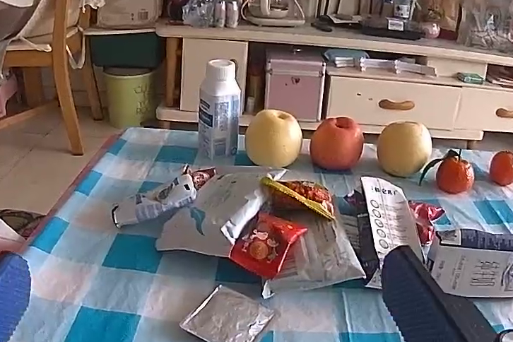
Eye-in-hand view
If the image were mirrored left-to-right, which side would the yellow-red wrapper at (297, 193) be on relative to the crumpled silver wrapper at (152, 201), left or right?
left
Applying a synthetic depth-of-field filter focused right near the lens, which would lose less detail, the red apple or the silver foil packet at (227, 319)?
the silver foil packet
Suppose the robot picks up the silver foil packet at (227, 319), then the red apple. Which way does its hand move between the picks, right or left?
right
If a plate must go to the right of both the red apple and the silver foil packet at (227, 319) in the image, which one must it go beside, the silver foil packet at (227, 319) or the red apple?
the red apple
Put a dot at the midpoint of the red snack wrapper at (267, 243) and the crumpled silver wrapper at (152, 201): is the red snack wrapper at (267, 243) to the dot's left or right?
right
